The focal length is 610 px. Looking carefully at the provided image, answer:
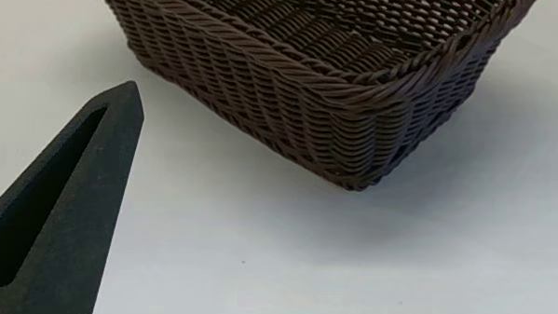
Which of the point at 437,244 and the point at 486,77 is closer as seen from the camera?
the point at 437,244

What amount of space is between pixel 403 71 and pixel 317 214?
10.7 centimetres

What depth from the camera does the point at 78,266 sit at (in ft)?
0.304

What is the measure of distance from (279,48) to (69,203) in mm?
256

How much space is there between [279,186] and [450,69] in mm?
131

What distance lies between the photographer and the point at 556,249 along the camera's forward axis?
1.160 ft

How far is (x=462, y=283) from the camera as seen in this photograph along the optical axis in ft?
1.108

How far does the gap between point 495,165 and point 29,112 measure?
34.1 cm

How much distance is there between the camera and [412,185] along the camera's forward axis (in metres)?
0.393

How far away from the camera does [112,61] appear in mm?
498

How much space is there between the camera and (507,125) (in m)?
0.438

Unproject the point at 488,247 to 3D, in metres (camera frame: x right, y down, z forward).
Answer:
(0.123, 0.053, 0.355)

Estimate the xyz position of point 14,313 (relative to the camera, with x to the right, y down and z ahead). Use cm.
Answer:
(-3.3, 1.9, 7.2)

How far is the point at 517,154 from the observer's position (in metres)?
0.415

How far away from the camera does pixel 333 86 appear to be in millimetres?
310

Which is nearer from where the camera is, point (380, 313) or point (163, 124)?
point (380, 313)

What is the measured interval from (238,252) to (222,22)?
13.4cm

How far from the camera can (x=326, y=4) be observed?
20.49 inches

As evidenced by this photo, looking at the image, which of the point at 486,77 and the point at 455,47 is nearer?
the point at 455,47

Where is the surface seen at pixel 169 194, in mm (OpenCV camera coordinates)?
(-71, 24, 388)

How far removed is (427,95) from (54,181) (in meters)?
0.274
